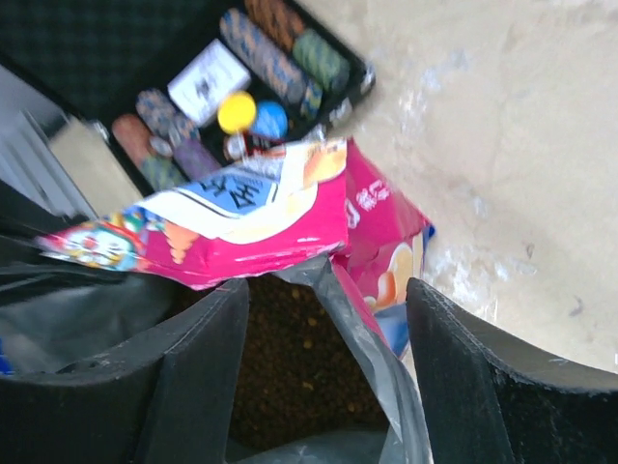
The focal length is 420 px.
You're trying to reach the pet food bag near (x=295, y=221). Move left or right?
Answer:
Hmm, left.
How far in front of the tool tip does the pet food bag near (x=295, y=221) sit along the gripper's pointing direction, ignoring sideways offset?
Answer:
About 0.051 metres.
